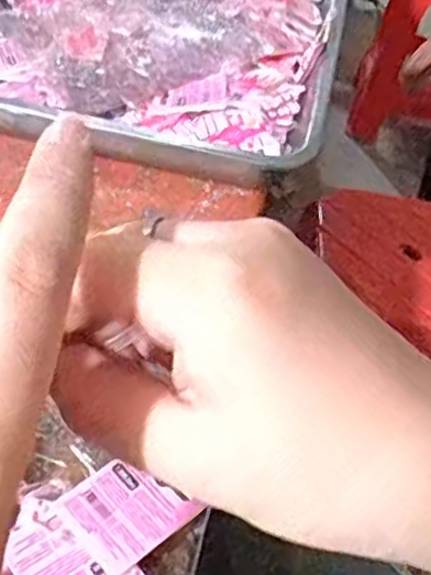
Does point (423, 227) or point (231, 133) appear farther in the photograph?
point (423, 227)

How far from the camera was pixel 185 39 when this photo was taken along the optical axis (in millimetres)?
634

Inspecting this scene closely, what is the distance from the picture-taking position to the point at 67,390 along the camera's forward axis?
0.640 ft

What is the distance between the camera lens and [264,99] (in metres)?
0.576

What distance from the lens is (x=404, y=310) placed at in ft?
3.126

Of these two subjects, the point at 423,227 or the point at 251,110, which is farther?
the point at 423,227

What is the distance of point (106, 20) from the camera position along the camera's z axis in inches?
25.25

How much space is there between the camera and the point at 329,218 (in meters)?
1.046

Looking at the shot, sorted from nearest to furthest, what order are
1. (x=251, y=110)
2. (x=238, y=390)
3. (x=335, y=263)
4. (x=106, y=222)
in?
1. (x=238, y=390)
2. (x=106, y=222)
3. (x=251, y=110)
4. (x=335, y=263)

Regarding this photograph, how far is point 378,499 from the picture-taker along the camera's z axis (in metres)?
0.176

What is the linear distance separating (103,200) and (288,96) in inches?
7.44

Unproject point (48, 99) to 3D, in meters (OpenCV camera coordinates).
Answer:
(-0.135, -0.152, 0.570)

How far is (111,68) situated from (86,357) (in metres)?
0.447

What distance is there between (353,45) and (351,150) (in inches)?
31.43

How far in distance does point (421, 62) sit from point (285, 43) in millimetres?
641

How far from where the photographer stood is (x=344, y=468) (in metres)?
0.173

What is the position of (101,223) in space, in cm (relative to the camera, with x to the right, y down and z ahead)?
(-8.0, -4.5, 49.8)

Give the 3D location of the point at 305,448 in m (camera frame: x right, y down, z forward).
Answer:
(0.021, 0.038, 0.171)

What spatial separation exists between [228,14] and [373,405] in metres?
0.582

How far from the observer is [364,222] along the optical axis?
104.6 centimetres

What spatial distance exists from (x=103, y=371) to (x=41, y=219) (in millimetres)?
58

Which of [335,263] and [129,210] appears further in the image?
[335,263]

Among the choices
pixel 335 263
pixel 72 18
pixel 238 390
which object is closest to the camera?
pixel 238 390
